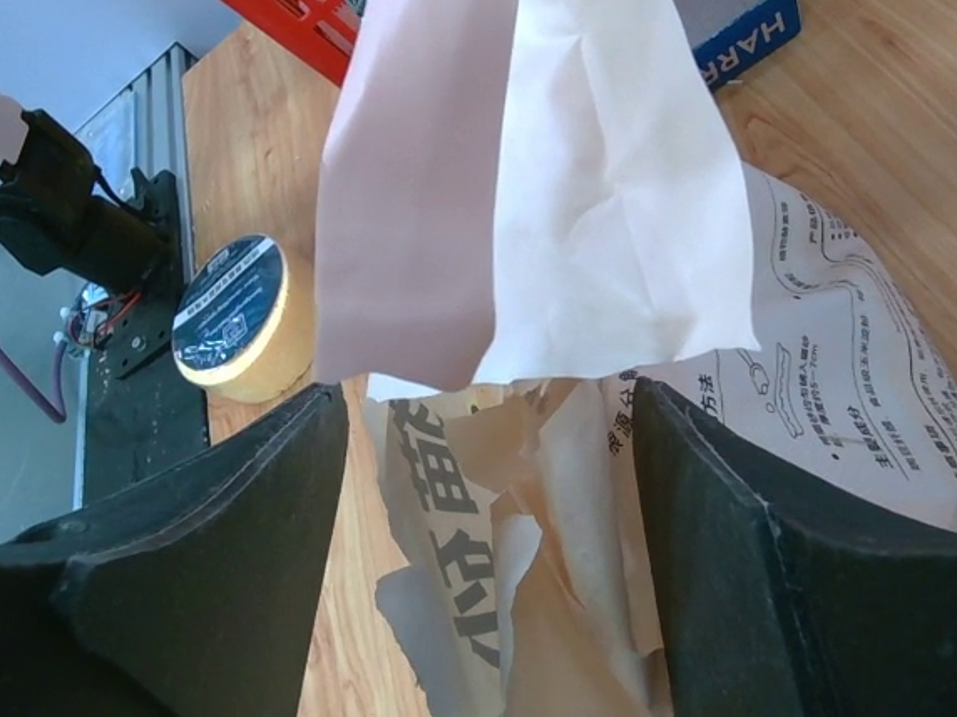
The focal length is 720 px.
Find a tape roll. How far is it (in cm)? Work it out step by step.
Location: (245, 325)
Edges: (215, 393), (285, 253)
Apparent size = sqrt((285 - 215)^2 + (393 - 253)^2) = 157 px
Actual size ≈ 9.5 cm
Distance from the camera = focal length * actual size / apparent size = 720 * 9.5 / 157 = 43.6 cm
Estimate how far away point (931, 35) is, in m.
0.323
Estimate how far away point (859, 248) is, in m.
0.236
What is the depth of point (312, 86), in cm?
58.8
